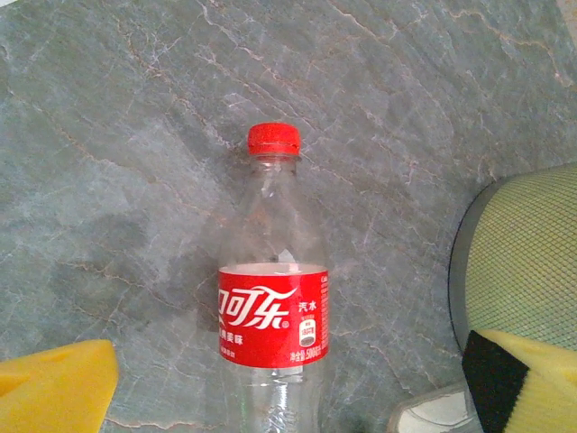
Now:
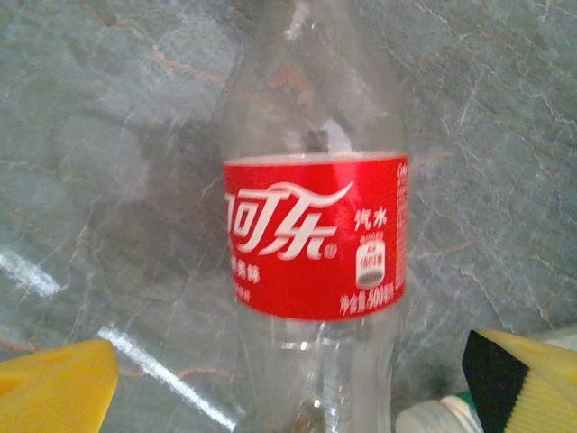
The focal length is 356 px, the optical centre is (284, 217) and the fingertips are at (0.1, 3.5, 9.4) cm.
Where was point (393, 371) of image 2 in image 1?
[325, 424]
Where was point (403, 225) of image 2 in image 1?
[325, 310]
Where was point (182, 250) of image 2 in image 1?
[179, 327]
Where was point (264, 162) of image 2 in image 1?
[249, 273]
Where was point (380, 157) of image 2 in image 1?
[312, 271]
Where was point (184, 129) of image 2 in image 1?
[189, 245]
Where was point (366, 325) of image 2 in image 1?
[305, 370]
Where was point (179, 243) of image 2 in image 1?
[178, 322]
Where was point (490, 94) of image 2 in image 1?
[381, 226]
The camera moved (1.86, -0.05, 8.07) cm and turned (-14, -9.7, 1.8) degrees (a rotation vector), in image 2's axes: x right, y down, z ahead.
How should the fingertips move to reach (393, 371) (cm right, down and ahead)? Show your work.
In image 1: (325, 424)
Lens distortion: small
Without the rotation = (325, 424) rotated by (14, 9.7, -1.8) degrees = (385, 323)
Shift in y = 323 - 371 = -48 px
Pixels from centre = 323 - 217 = 106 px
Depth = (focal length · move down - pixels from centre · move ahead) / shift = (356 · (-0.05) - 106 · 8.07) / (-48) = (-17.8 - 855.42) / (-48) = -873.22 / (-48) = 18.2 cm
Right of the camera = (x - centre x) · depth / focal length = (393 - 284) · 18.2 / 356 = 5.6 cm
Down from the camera = (y - centre y) · depth / focal length = (371 - 217) · 18.2 / 356 = 7.9 cm
From the fingertips = (right, down, depth) - fingertips = (5.6, 7.9, 18.2) - (0.1, 3.5, 9.4) = (5.5, 4.4, 8.8) cm
Between the fingers? no
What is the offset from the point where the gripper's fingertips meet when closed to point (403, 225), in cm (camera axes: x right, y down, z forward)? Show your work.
In image 1: (325, 310)
Lens distortion: small
Without the rotation = (325, 310) rotated by (14, 9.7, -1.8) degrees = (387, 220)
Shift in x = 387 - 403 = -16 px
Pixels from centre = 387 - 284 = 103 px
Depth = (focal length · move right - pixels from centre · move ahead) / shift = (356 · 1.86 - 103 · 8.07) / (-16) = (662.16 - 831.21) / (-16) = -169.05 / (-16) = 10.6 cm
Right of the camera = (x - centre x) · depth / focal length = (403 - 284) · 10.6 / 356 = 3.5 cm
Down from the camera = (y - centre y) · depth / focal length = (225 - 217) · 10.6 / 356 = 0.2 cm
From the fingertips = (right, down, depth) - fingertips = (3.5, 0.2, 10.6) - (0.1, 3.5, 9.4) = (3.4, -3.3, 1.2) cm
Between the fingers? no
